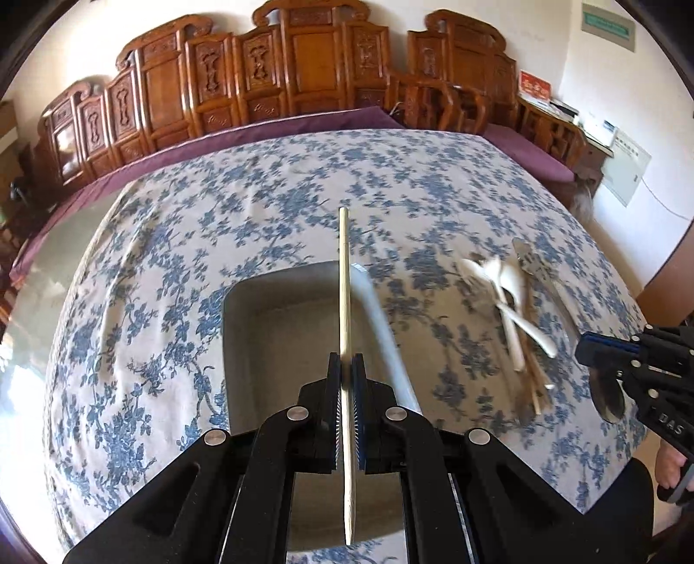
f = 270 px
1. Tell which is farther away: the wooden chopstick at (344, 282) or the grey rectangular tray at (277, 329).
grey rectangular tray
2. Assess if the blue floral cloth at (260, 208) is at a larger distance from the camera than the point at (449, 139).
No.
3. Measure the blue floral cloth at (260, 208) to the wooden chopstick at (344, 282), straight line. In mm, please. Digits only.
277
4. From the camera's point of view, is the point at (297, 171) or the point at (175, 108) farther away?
point at (175, 108)
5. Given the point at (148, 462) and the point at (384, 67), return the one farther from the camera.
point at (384, 67)
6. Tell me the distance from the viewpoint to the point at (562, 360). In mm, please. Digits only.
222
